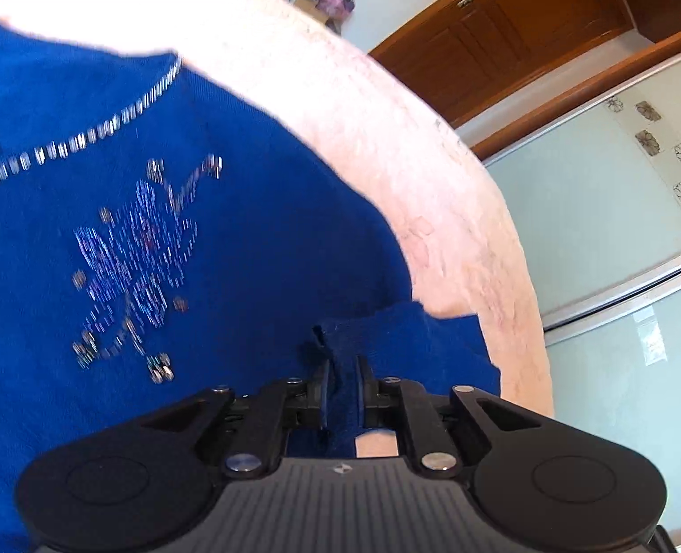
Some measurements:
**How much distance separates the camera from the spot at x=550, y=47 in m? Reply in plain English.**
Close to 1.563 m.

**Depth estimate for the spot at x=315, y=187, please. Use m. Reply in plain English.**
Roughly 0.234 m from the viewpoint.

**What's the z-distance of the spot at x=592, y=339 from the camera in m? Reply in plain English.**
Roughly 0.757 m.

